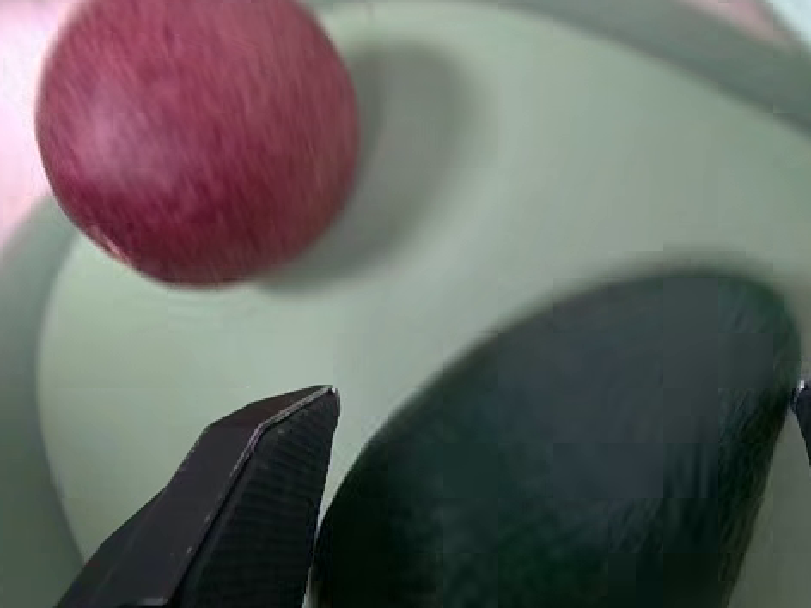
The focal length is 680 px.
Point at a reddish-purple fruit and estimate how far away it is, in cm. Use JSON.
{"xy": [198, 102], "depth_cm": 11.5}
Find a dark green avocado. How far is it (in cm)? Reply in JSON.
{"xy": [535, 540], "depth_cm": 7.6}
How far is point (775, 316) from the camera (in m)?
0.106
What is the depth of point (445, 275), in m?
0.143
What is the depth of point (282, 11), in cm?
12.4
